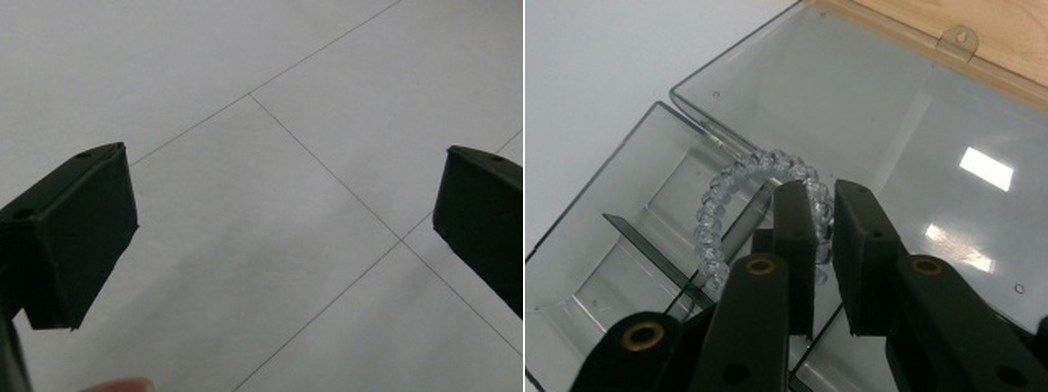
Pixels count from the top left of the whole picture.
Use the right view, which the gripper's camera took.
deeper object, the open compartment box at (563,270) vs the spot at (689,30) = The spot at (689,30).
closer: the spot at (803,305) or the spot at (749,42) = The spot at (803,305).
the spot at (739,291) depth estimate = 0.066 m.
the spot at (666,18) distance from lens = 0.236 m.
